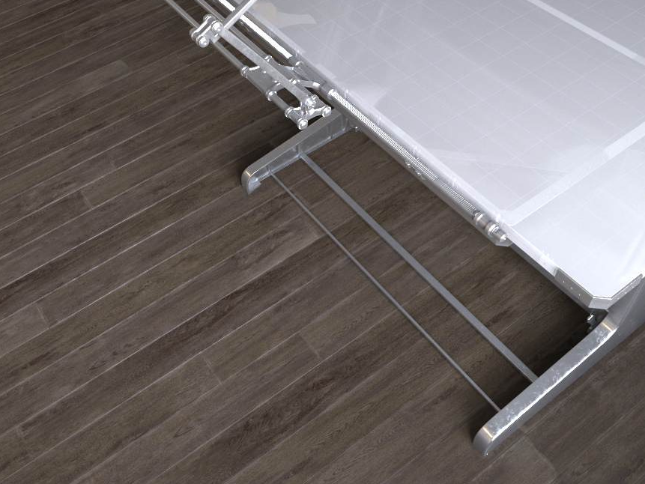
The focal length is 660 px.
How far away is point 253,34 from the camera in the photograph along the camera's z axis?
1.36 m

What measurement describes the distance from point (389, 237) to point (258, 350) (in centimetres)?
50

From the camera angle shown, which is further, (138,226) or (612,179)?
(138,226)

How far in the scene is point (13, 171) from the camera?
2.22m

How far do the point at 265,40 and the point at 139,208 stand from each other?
0.98 m

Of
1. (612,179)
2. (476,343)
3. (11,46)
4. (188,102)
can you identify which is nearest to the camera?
(612,179)

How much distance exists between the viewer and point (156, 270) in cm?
193

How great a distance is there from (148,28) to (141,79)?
33 cm

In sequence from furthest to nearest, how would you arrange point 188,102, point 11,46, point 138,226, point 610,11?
point 11,46
point 188,102
point 138,226
point 610,11

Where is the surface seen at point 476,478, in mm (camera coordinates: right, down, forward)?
(343, 527, 1509)

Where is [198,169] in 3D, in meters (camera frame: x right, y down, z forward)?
(-0.41, -0.24, 2.16)

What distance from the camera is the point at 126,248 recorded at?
6.51 feet

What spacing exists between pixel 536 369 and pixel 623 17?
850mm

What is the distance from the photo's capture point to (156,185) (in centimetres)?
213

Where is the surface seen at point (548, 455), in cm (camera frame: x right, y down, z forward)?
(51, 48, 153)

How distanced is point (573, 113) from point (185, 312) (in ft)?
3.82

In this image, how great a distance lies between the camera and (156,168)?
7.15ft

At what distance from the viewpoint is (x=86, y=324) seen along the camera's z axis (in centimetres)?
184

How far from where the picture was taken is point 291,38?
49.3 inches

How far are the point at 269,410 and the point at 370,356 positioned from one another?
11.3 inches

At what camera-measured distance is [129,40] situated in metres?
2.63

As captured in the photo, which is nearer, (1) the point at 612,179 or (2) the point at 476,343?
(1) the point at 612,179

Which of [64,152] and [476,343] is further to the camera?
[64,152]
